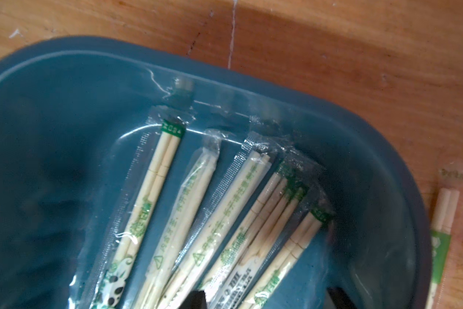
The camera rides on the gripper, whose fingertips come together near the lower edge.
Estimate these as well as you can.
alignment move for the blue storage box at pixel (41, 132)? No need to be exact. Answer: 10 cm to the left, then 5 cm up
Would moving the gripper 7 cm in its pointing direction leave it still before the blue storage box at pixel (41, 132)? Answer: no
